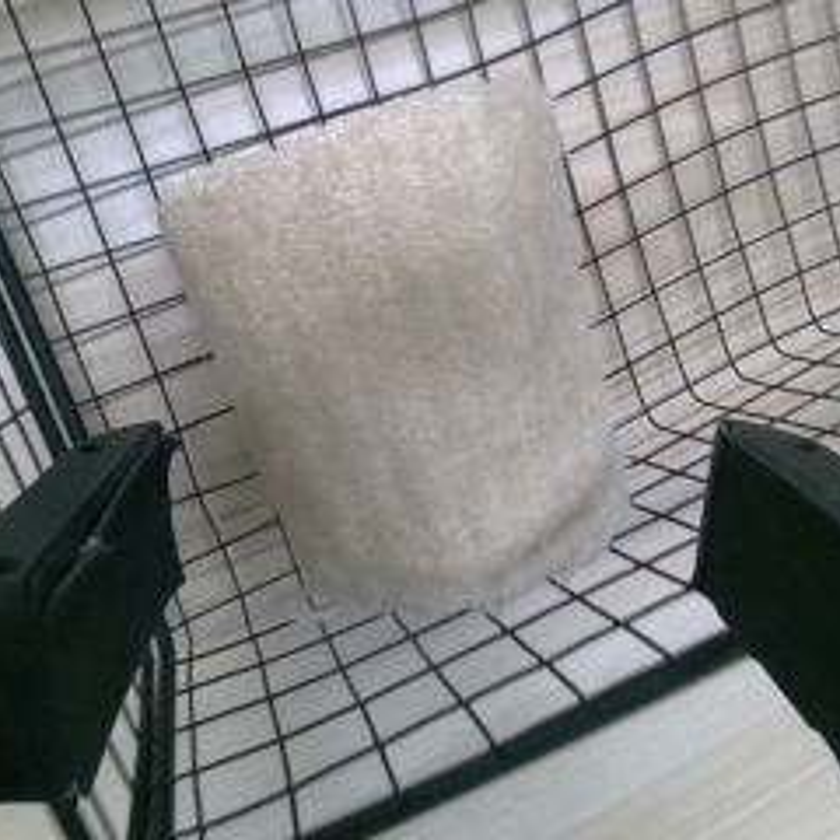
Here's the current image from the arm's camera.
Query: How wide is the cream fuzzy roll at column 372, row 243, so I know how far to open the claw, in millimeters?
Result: Close to 52 millimeters.
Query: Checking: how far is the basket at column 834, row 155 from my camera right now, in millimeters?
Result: Around 190 millimeters.
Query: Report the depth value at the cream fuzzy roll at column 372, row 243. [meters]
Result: That's 0.101 meters.
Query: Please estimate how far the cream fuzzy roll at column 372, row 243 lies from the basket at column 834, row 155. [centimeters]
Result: Approximately 15.3 centimeters.
